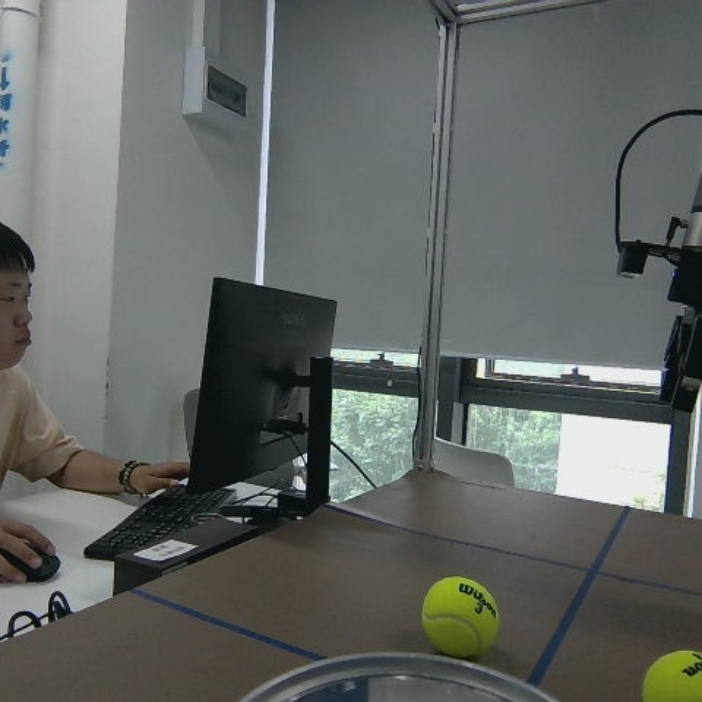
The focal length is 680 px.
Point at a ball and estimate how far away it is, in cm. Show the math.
Pixel: (459, 607)
Endpoints: (421, 617), (499, 617)
Apparent size = 499 − 421 = 78 px
True size ≈ 6.8 cm
Distance = focal length × true size ÷ apparent size = 680 × 6.8 ÷ 78 = 59.3 cm
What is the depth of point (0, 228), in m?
1.11
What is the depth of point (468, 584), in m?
0.61
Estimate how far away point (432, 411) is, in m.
1.37
